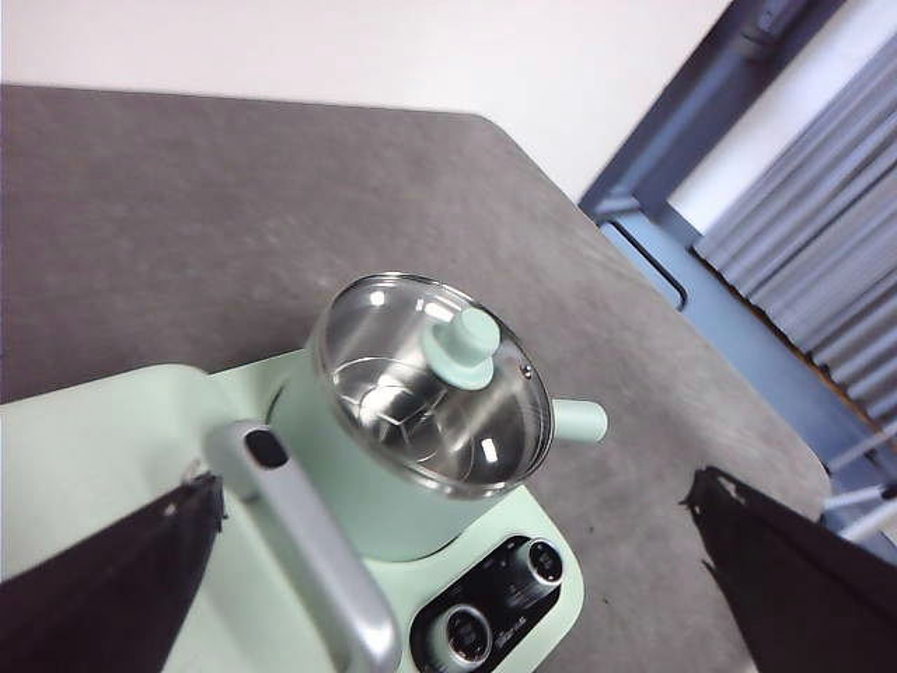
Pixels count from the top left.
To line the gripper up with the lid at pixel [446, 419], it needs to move 9 mm left.
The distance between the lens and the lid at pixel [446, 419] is 398 mm.
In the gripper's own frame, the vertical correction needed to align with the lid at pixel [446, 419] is 117 mm down.
